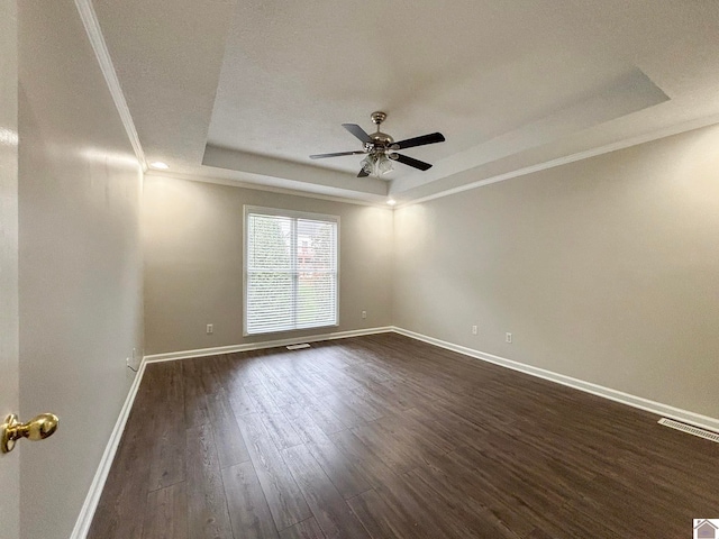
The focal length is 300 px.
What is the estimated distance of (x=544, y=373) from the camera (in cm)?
353

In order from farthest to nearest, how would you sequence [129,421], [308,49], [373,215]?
[373,215] → [129,421] → [308,49]

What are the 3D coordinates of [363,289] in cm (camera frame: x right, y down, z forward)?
(7, 37, 566)

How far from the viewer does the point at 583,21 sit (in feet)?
5.82

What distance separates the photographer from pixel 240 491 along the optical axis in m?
1.72

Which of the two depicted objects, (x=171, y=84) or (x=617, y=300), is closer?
(x=171, y=84)

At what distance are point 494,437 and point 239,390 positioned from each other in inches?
95.4

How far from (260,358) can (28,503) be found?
10.7 ft

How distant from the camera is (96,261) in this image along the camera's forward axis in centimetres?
175

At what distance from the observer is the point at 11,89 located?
0.64 metres

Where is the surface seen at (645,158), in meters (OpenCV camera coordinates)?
(2.67, -1.03, 2.79)

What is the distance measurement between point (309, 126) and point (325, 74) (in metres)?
0.90

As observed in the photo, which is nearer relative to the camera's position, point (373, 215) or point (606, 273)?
point (606, 273)

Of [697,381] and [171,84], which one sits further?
[697,381]

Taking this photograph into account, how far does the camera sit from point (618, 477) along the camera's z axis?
186cm

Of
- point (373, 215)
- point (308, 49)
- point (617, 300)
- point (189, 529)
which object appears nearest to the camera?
point (189, 529)

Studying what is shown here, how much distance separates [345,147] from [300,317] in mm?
2749

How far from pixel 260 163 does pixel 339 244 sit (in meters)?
1.90

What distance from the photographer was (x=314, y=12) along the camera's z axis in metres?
1.75

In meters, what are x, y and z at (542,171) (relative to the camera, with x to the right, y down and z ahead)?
(2.17, -1.17, 3.56)

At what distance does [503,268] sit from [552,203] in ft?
3.18

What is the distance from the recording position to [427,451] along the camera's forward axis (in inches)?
83.0

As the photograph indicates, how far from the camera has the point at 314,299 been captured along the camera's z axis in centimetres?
510
